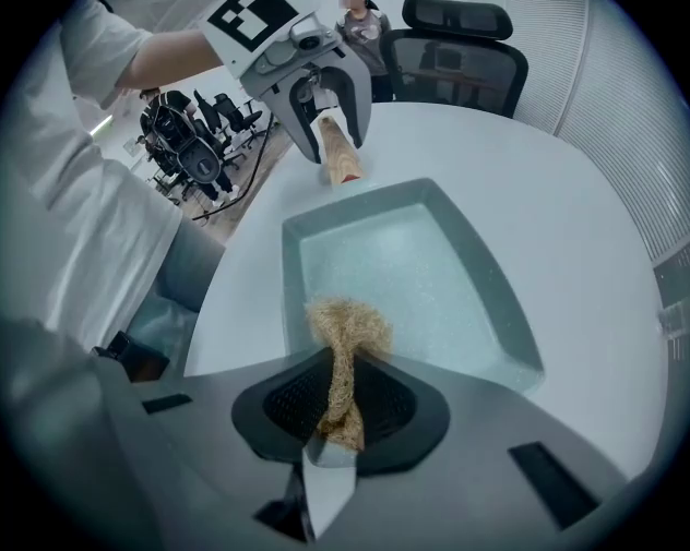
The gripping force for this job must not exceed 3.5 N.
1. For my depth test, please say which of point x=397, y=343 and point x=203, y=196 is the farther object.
point x=203, y=196
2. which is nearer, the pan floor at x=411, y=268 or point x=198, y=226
the pan floor at x=411, y=268
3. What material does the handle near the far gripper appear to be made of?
It appears to be made of wood.
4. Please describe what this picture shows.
A gripper in the foreground holds a tan, fibrous item over a shallow, pale blue-green vessel on a white table, while a second gripper is near a wooden handle and people and chairs appear in the background.
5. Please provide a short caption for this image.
Two grippers working at a white table
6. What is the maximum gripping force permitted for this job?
The maximum permitted gripping force is 3.5 N.
